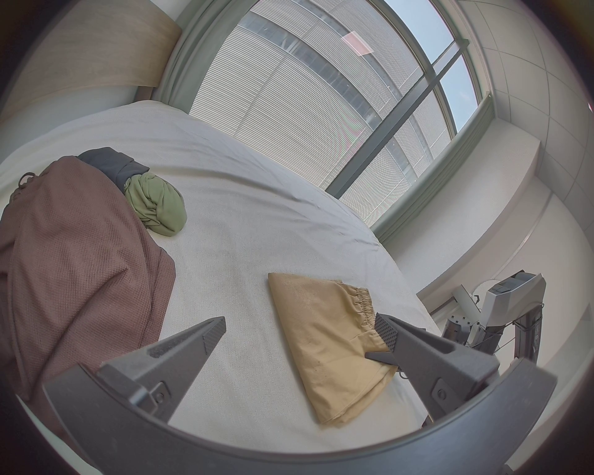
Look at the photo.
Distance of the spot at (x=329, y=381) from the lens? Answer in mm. Roughly 171 mm.
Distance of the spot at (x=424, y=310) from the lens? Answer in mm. Roughly 792 mm.
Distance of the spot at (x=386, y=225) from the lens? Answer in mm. Roughly 1736 mm.
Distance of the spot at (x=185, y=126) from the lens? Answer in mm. Roughly 553 mm.
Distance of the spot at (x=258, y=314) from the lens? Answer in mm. Roughly 230 mm.
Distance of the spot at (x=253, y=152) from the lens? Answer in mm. Roughly 882 mm.
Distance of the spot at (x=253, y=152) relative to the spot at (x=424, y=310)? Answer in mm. ~1454 mm
